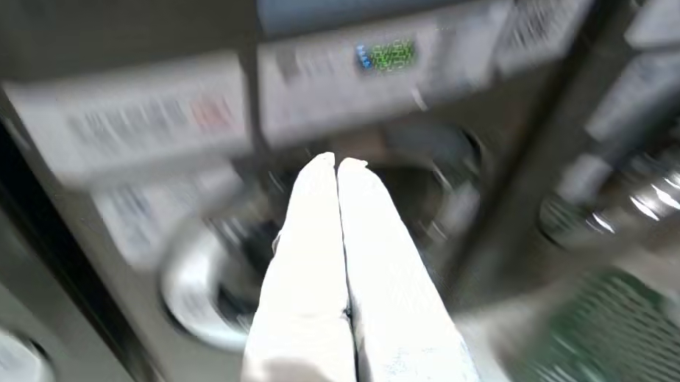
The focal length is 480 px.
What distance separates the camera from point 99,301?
722 mm

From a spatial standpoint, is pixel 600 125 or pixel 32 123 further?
pixel 600 125

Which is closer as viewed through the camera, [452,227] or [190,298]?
[190,298]

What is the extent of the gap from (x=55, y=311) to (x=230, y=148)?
0.38 metres

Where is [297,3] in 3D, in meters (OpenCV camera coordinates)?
(-0.036, -0.154, 0.398)

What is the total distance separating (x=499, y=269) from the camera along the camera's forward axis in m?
1.14

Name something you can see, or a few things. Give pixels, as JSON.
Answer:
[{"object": "green slatted laundry basket", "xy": [622, 347]}]

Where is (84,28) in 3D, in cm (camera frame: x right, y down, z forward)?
(-18.7, -11.9, 33.6)

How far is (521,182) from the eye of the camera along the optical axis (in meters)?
0.91

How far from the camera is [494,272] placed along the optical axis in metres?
1.15

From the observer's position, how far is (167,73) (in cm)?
39.4

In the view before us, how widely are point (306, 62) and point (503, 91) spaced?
0.31 metres

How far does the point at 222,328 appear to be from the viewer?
807 millimetres

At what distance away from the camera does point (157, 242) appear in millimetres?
562

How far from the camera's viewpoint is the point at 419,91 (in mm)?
556

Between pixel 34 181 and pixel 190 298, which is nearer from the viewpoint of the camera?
pixel 34 181

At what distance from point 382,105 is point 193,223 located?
0.26 meters

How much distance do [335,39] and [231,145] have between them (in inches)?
5.78
